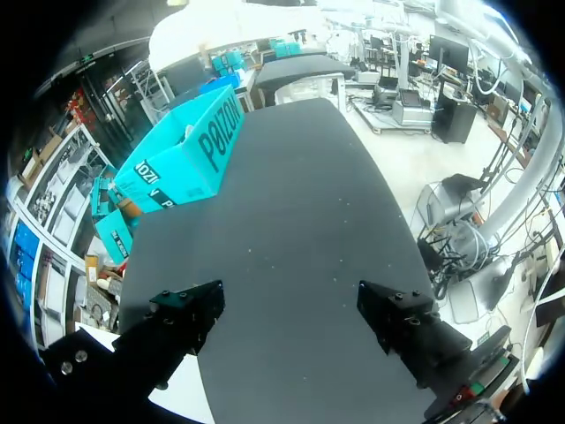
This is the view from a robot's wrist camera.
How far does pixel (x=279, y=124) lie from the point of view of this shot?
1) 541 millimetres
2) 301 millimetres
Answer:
1)
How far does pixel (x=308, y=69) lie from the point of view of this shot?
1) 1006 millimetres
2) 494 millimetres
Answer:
1)
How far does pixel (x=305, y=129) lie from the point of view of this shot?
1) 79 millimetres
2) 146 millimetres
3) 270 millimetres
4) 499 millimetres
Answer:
4)
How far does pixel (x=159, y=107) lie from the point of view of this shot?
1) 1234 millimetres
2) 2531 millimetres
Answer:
2)
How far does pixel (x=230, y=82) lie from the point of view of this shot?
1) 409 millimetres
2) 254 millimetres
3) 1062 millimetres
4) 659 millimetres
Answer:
3)
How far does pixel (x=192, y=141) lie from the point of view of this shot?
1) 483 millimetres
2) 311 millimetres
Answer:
2)
